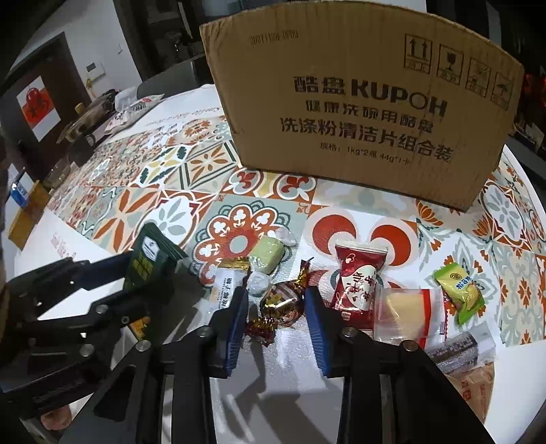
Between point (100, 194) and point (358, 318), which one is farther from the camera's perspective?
point (100, 194)

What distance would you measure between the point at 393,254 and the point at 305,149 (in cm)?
10.7

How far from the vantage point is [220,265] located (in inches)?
5.86

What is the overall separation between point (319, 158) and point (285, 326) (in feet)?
0.43

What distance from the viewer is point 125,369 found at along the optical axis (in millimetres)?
50

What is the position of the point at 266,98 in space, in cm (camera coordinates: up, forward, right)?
(10.0, 13.1, -0.7)

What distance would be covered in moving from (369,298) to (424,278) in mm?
55

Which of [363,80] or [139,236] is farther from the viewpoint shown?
[139,236]

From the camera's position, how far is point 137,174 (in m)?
0.27

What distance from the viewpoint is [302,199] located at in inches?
6.96

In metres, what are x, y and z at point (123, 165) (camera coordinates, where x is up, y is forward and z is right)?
(0.136, 0.313, -0.297)

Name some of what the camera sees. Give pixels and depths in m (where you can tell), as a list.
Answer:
- cardboard box (358, 102): 0.109 m
- red packet (358, 283): 0.109 m
- white bar (225, 290): 0.130 m
- brown-and-red foil candy (283, 301): 0.115 m
- pale green candy (268, 254): 0.140 m
- green-yellow packet (461, 290)

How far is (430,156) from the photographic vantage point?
0.381 feet

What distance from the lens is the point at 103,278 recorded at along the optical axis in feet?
0.37

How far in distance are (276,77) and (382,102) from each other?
0.234 feet

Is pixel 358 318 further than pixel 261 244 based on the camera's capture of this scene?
No

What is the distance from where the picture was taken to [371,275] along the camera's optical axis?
0.11m

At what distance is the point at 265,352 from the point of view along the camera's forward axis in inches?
4.48
